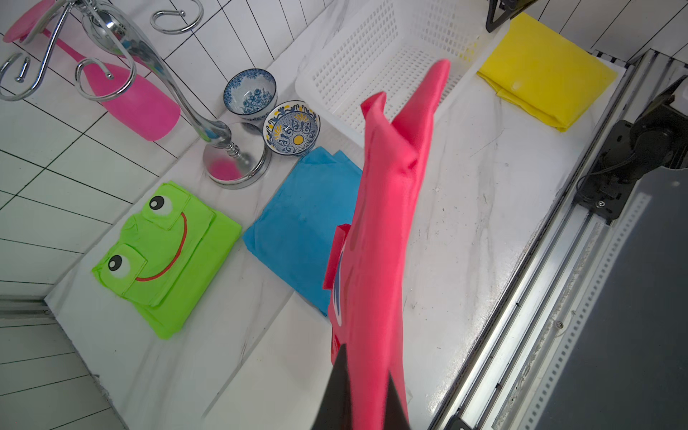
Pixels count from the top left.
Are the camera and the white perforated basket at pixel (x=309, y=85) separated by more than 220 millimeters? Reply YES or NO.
YES.
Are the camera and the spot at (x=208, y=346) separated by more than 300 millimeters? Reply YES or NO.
YES.
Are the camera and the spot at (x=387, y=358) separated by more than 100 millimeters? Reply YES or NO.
NO.
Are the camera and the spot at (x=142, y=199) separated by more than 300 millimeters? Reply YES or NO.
YES.
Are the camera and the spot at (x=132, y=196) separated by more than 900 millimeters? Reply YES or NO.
NO.
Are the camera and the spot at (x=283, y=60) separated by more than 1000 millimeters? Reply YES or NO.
NO.
